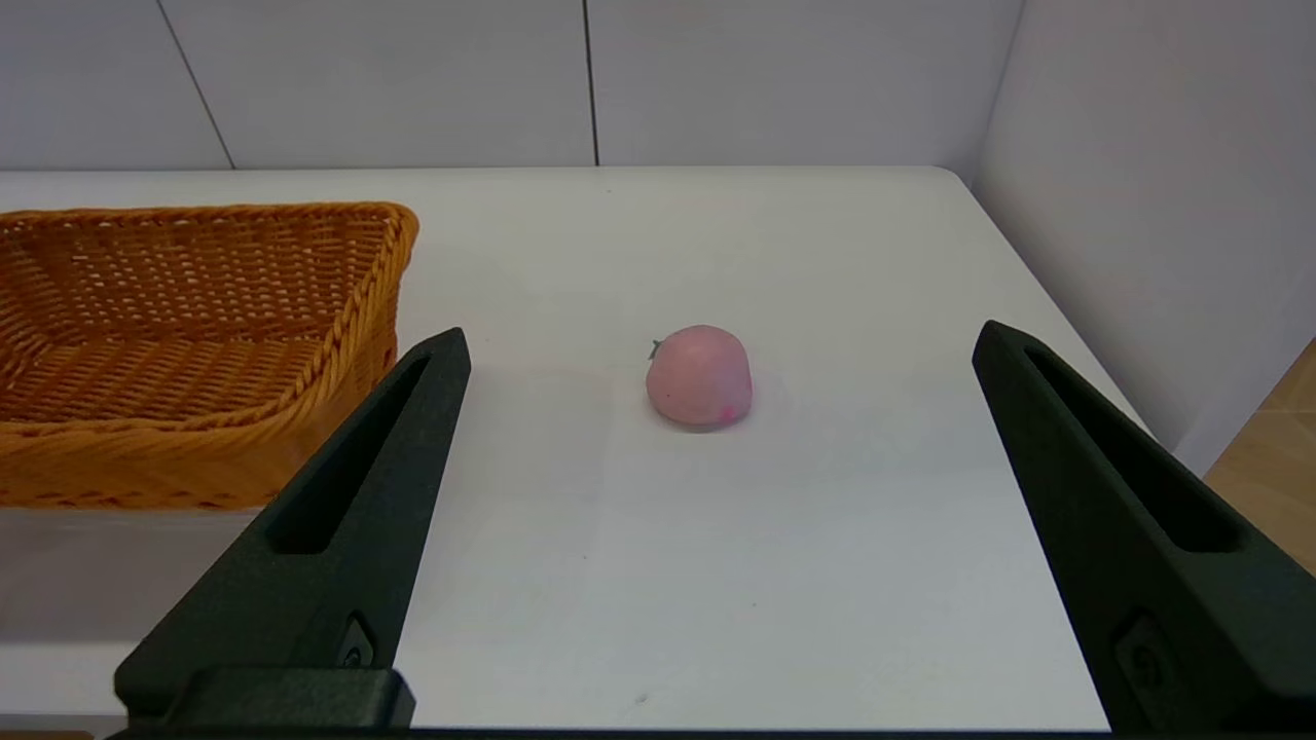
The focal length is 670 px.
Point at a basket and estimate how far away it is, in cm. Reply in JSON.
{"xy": [205, 339], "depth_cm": 47.1}
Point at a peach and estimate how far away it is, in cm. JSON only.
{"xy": [699, 375], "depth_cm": 38.1}
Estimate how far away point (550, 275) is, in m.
0.56
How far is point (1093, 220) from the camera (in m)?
0.51
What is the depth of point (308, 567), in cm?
7.4
